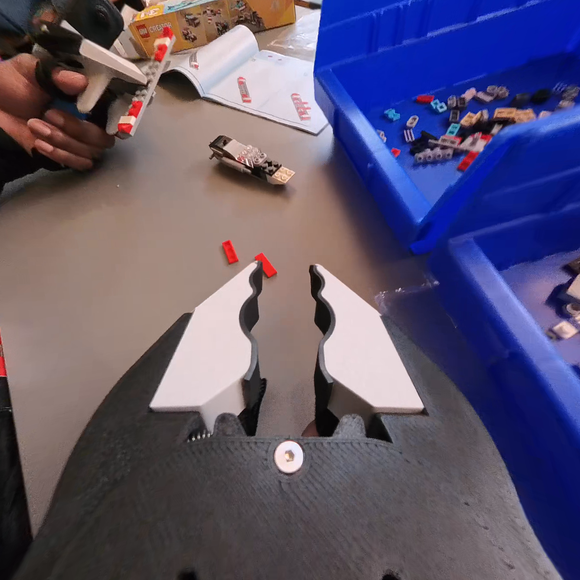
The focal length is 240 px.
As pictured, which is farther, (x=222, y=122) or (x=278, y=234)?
(x=222, y=122)

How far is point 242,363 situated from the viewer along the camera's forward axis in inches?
2.96

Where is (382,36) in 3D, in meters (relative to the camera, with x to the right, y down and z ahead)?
(0.083, -0.227, 0.218)

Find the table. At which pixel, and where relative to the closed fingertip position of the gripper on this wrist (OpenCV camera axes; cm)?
[94,251], offset (-19.3, -2.4, 9.0)

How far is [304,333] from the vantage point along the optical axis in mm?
175

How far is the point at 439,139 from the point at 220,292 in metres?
0.25

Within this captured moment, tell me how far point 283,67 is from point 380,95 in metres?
0.17

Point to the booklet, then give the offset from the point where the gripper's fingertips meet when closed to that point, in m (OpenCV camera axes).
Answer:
(251, 81), offset (-0.052, -0.273, 0.184)

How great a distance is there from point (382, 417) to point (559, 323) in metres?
0.16

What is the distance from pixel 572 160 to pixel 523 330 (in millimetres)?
74

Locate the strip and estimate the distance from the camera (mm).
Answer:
(146, 88), 228 mm

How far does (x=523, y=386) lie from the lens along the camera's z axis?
0.343ft

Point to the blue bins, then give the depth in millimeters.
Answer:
(392, 188), 155 millimeters

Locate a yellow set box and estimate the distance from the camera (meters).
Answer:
[213,22], 0.393 meters

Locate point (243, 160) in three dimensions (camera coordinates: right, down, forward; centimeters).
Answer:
(-4.7, -13.0, 24.4)

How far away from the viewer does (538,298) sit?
157 mm

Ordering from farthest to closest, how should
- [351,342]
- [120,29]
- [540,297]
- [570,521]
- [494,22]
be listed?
[120,29], [494,22], [540,297], [570,521], [351,342]

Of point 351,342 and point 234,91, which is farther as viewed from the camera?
point 234,91

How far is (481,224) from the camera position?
0.12 meters

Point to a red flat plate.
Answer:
(266, 265)

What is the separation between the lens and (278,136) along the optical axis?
0.28m

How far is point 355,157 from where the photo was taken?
0.646 ft

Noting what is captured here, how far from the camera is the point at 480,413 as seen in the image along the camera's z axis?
13.7 cm
